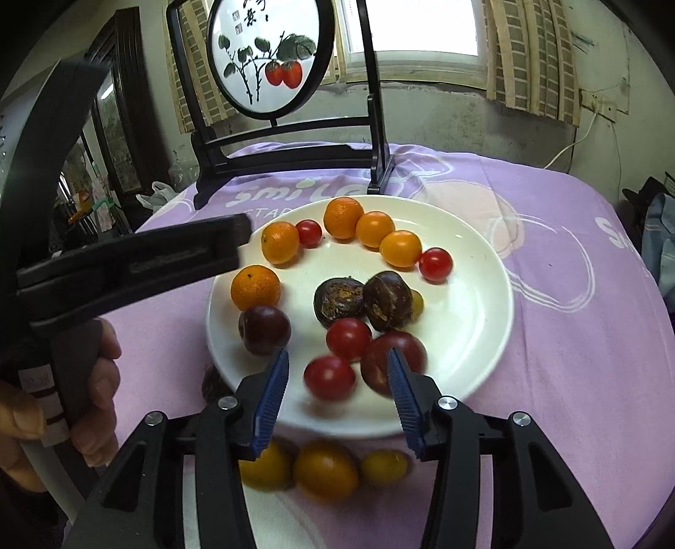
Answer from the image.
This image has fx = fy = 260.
Compute the depth of the spot at 478,408 in camera coordinates. Give it in cm. Return JSON.
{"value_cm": 14.7}
Say the depth of the spot at 419,100. Give it in cm. Return JSON.
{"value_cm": 71.8}
Which of the two, the spot at 428,432 or the tomato at pixel 330,377, is further from the camera? Return JSON.
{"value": "tomato at pixel 330,377"}
How much farther away does the spot at 179,121 sit than the spot at 463,271? Give it in cm. Return JSON.
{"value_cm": 62.5}
Guess how far the spot at 359,400 is from the lens. Give it in cm. Return JSON.
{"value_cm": 15.9}
What's the depth of the spot at 220,251 in this frame? Give it in cm. Return JSON.
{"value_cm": 9.1}
